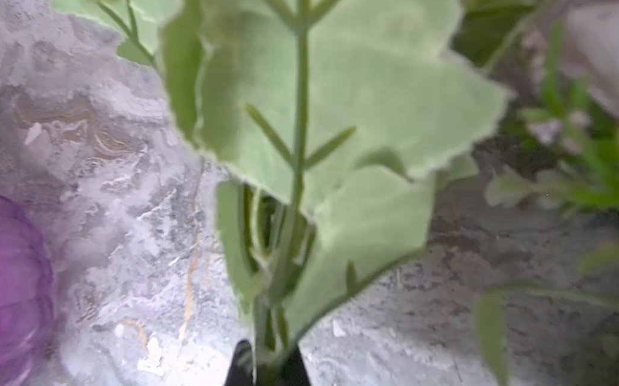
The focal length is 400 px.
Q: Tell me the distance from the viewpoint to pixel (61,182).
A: 0.186 m
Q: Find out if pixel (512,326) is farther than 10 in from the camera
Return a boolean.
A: false
